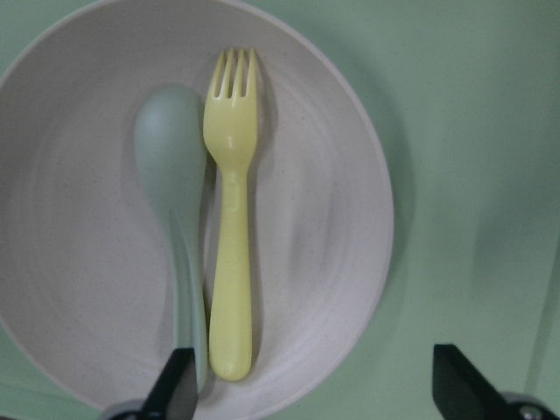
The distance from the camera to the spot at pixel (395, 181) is 7.7in.
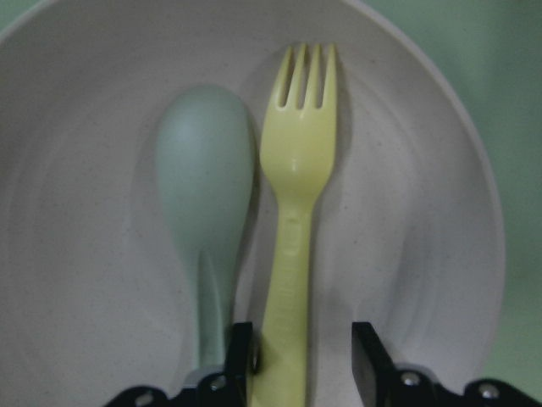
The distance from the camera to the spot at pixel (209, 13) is 5.3in.
